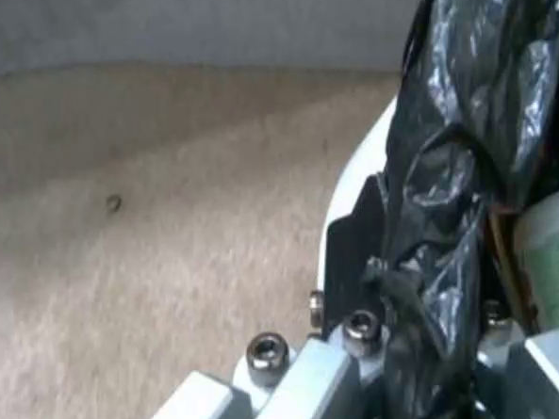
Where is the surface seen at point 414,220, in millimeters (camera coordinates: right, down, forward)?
(28, 2, 91)

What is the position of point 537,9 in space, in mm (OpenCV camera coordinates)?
(54, -32, 91)

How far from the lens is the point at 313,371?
8.3 centimetres

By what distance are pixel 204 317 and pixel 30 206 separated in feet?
0.734

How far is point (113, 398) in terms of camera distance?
0.408m

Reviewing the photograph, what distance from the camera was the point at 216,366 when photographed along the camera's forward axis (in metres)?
0.399

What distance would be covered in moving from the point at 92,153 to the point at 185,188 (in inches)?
4.65

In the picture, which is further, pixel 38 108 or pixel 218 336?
pixel 38 108

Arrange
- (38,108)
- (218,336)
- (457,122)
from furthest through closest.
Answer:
(38,108), (218,336), (457,122)

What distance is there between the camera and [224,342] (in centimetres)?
40.7

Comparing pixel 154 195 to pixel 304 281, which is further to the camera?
pixel 154 195

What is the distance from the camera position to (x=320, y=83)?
499 millimetres

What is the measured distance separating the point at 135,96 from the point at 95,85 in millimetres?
55

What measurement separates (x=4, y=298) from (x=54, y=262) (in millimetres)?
51

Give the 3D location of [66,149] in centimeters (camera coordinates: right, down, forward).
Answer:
(-23.1, -4.9, 53.2)

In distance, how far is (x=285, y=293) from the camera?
0.413m

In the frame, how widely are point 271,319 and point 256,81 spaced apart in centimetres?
21.3

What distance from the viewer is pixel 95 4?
1.631ft

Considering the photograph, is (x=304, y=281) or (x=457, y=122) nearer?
(x=457, y=122)

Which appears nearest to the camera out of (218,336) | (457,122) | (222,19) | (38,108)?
(457,122)

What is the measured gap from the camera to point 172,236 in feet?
1.508

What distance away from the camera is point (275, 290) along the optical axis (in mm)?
417

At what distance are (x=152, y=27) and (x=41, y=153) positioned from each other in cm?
16.3
